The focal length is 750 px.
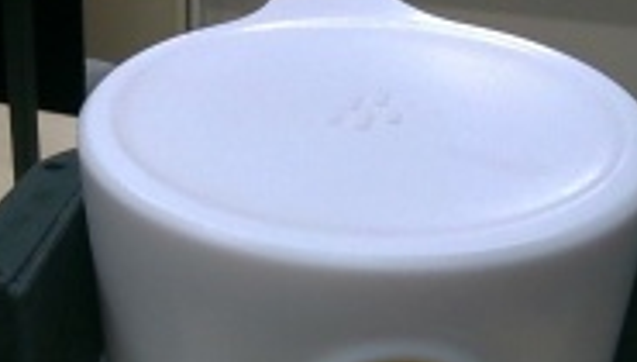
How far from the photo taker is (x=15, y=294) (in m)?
0.07

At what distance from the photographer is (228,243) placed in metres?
0.07

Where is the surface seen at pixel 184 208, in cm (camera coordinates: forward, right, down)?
(6.7, -1.2, 0.2)

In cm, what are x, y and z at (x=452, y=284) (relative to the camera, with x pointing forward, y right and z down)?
(6.4, 1.1, 0.9)

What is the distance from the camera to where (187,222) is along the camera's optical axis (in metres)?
0.07

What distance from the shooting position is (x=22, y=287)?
71 millimetres

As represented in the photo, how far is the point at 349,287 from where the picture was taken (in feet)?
0.21

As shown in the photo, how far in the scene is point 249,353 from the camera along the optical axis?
6.8 cm

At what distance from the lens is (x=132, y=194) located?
0.229ft

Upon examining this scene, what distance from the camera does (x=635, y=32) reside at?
4.626ft

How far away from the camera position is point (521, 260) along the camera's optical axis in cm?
6.6
